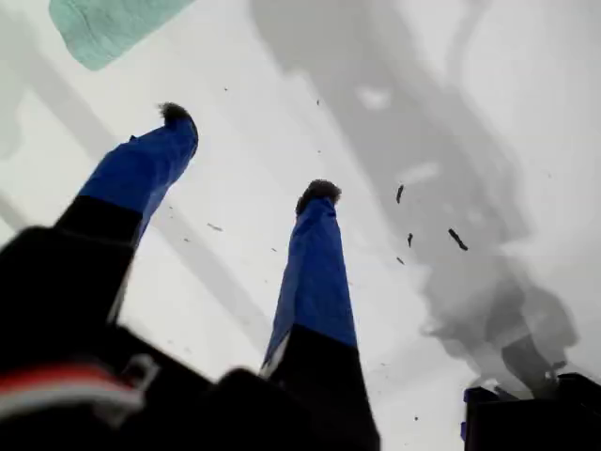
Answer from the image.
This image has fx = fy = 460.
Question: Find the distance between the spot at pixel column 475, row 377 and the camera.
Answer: 30.1 centimeters

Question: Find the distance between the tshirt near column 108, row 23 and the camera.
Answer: 24.6 centimeters

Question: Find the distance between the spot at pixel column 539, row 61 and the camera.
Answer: 18.7 centimeters

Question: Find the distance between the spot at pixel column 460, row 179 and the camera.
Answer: 22.8 centimeters

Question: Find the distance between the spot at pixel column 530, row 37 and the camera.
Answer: 18.3 centimeters

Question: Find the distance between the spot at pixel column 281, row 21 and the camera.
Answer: 21.5 centimeters

